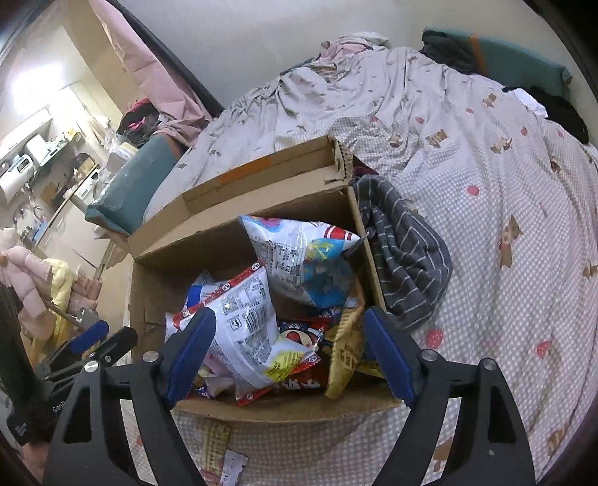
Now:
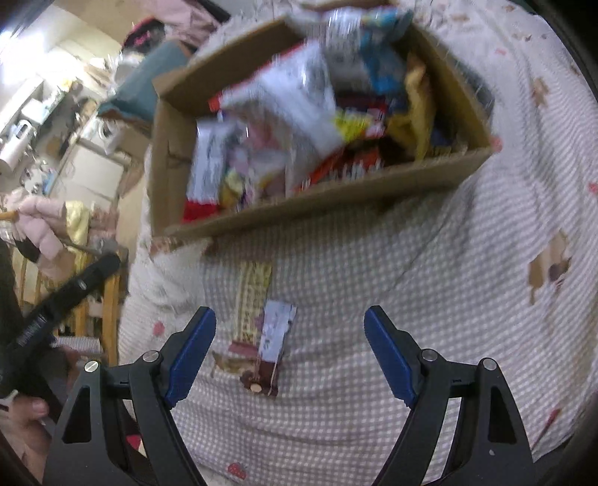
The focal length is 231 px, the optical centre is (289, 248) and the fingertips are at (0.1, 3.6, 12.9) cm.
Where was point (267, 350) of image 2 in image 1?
[226, 481]
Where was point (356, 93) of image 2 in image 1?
[302, 305]
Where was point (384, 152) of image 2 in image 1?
[315, 375]
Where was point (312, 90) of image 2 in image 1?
[251, 339]
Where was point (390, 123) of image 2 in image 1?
[323, 350]
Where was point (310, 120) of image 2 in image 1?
[247, 370]
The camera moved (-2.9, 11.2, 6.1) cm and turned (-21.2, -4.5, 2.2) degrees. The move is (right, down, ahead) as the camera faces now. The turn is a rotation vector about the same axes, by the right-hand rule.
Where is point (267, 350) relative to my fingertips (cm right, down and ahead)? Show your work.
In image 1: (226, 481)
Lens distortion: too large to triangulate
Depth ≈ 18.8 cm
Right of the camera ≈ -2.0 cm
Down from the camera ≈ 8.9 cm
From the fingertips = (right, down, depth) − fingertips = (-2.0, 8.9, 18.8) − (0.1, 3.6, 12.9) = (-2.1, 5.3, 5.9) cm
If I closed now, would that point be between the fingertips? no
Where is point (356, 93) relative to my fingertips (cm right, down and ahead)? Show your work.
In image 1: (302, 305)
Lens distortion: too large to triangulate
Depth ≈ 16.8 cm
Right of the camera ≈ 6.0 cm
Down from the camera ≈ -14.0 cm
From the fingertips = (right, down, depth) − fingertips = (6.0, -14.0, 16.8) − (0.1, 3.6, 12.9) = (5.9, -17.6, 3.9) cm
If I closed now, would that point be between the fingertips? no
